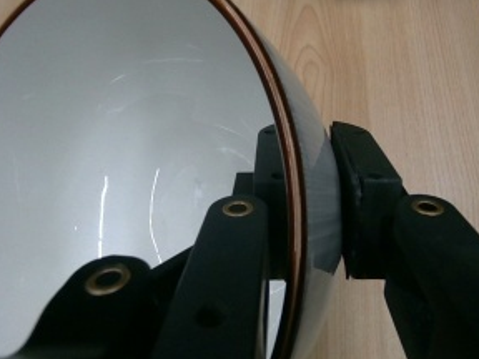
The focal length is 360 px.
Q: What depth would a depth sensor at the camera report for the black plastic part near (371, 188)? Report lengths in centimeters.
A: 9.4
